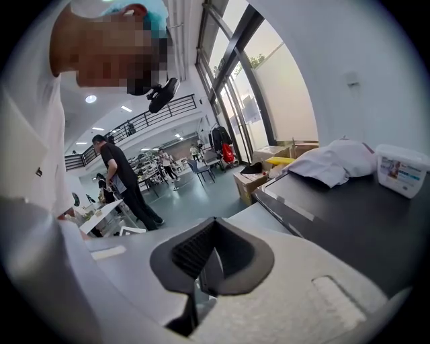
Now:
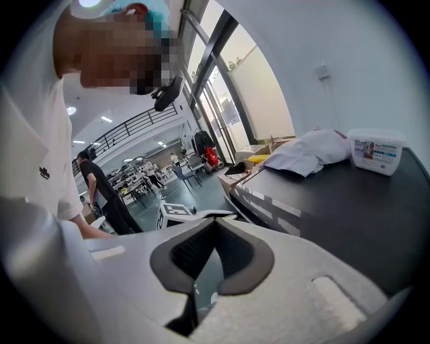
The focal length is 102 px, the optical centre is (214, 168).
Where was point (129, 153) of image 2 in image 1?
[146, 143]
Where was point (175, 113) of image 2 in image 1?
[194, 107]
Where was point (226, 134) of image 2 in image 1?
[245, 131]
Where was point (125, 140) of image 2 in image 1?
[143, 130]
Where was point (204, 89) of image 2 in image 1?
[226, 85]
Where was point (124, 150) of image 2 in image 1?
[142, 140]
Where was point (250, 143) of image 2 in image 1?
[270, 144]
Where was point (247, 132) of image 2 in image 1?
[267, 131]
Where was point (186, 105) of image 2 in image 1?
[206, 99]
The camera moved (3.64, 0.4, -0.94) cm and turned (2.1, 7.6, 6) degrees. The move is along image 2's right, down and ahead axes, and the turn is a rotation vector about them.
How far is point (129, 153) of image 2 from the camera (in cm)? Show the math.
Same point in image 1: (146, 143)
Lens distortion: too large to triangulate
Estimated depth ~ 419.0 cm
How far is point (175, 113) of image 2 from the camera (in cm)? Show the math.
Same point in image 1: (194, 107)
Lens distortion: too large to triangulate
Estimated depth ~ 437.6 cm
